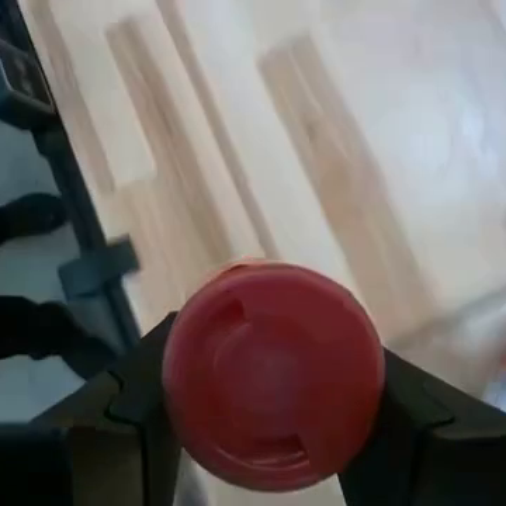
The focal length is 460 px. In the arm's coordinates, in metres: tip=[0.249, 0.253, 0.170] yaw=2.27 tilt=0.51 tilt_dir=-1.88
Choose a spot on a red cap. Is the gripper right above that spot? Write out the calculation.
Red cap: pixel (271, 323)
Going straight down, the gripper lands at: (253, 332)
Offset right in the image ~ 0.009 m
Offset up in the image ~ 0.005 m
Image right, in the arm's axes = (cos(yaw), sin(yaw)) = (cos(2.27), sin(2.27)) = (-0.644, 0.765)
Image up, in the arm's axes = (-sin(yaw), cos(yaw)) = (-0.765, -0.644)
Move = offset right * image right + offset up * image up = 0.009 * (-0.644, 0.765) + 0.005 * (-0.765, -0.644) = (-0.010, 0.004) m
Goal = tip + move = (0.249, 0.253) + (-0.010, 0.004) = (0.239, 0.257) m
Distance to move = sqrt((-0.010)**2 + 0.004**2) = 0.011 m
Lined up (within 0.02 m)? 0.011 < 0.02, so yes
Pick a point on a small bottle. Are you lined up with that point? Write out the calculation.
Small bottle: pixel (271, 373)
Going straight down, the gripper lands at: (253, 332)
Offset right in the image ~ 0.009 m
Offset up in the image ~ -0.003 m
Image right, in the arm's axes = (cos(yaw), sin(yaw)) = (cos(2.27), sin(2.27)) = (-0.644, 0.765)
Image up, in the arm's axes = (-sin(yaw), cos(yaw)) = (-0.765, -0.644)
Move = offset right * image right + offset up * image up = 0.009 * (-0.644, 0.765) + (-0.003) * (-0.765, -0.644) = (-0.004, 0.009) m
Goal = tip + move = (0.249, 0.253) + (-0.004, 0.009) = (0.245, 0.262) m
Distance to move = sqrt((-0.004)**2 + 0.009**2) = 0.010 m
Lined up (within 0.02 m)? 0.010 < 0.02, so yes
